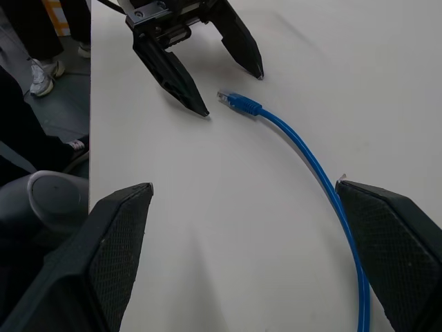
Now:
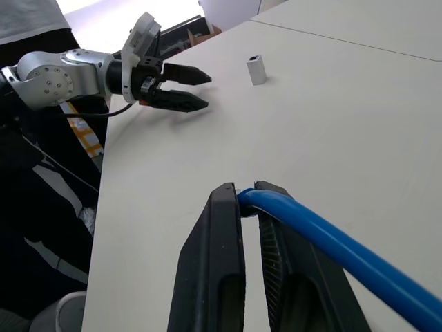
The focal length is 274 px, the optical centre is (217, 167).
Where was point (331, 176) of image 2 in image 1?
[353, 95]
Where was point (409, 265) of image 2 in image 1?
[411, 178]
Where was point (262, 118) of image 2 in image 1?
[285, 26]
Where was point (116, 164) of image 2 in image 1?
[109, 38]
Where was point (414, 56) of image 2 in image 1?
out of view
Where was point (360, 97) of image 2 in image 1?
[388, 28]
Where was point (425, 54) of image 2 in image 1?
out of view
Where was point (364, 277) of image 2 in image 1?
on the gripper
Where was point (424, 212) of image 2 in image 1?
[429, 140]
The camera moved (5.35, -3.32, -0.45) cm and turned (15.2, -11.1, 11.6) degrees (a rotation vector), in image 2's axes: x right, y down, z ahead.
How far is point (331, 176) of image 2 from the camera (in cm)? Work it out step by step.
In image 1: (353, 95)
Lens distortion: small
Without the rotation = (353, 95) rotated by (-15.2, 11.1, -11.6) degrees = (406, 132)
Parallax in x = 406 − 331 = 75 px
Pixels from centre = 406 − 217 = 189 px
Depth = (focal length × move right − pixels from centre × move ahead) ÷ parallax = (274 × 5.35 − 189 × (-0.45)) ÷ 75 = (1465.9 − (-85.05)) ÷ 75 = 1550.95 ÷ 75 = 20.7 cm
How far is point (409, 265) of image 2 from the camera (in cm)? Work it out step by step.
In image 1: (411, 178)
Lens distortion: small
Without the rotation = (411, 178) rotated by (-15.2, 11.1, -11.6) degrees = (519, 207)
Parallax in x = 519 − 409 = 110 px
Pixels from centre = 519 − 217 = 302 px
Depth = (focal length × move right − pixels from centre × move ahead) ÷ parallax = (274 × 5.35 − 302 × (-0.45)) ÷ 110 = (1465.9 − (-135.9)) ÷ 110 = 1601.8 ÷ 110 = 14.6 cm
